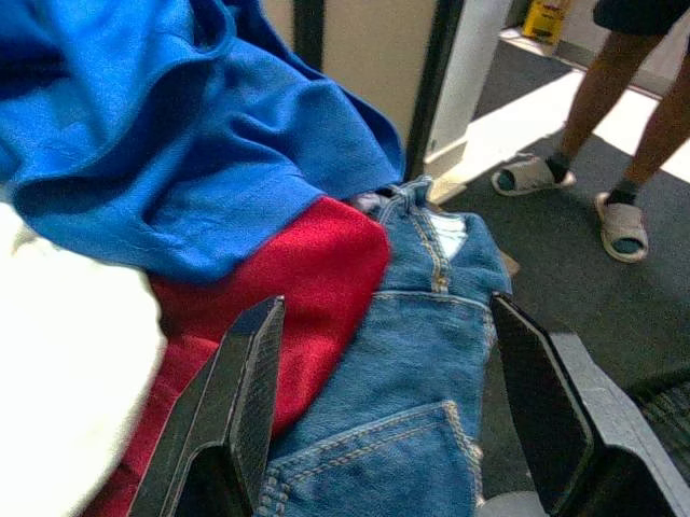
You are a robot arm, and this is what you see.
1. I need to know which is nearer the camera, the spot at pixel [608, 263] or the spot at pixel [246, 179].
The nearer one is the spot at pixel [246, 179].
2. Guess how far the spot at pixel [606, 100] is from the lens.
Close to 98.9 centimetres.
3. From this vantage point, how far off is the spot at pixel [268, 302]?
That's 10.6 centimetres.
4. How far away does the spot at pixel [444, 36] sit from the point where this was shot?
It's 87.5 centimetres away.
5. Please report the distance between the lens and the spot at pixel [10, 278].
The camera is 11.5 centimetres from the spot at pixel [10, 278].
6. How far off is the spot at pixel [153, 332] from whoever took this picture?
Maybe 11.4 centimetres.
7. How much distance lies between the spot at pixel [246, 179] and the spot at pixel [608, 263], point to point?
Close to 109.7 centimetres.
8. how far away is the spot at pixel [268, 302] from the spot at pixel [10, 278]
7.2 centimetres or so.
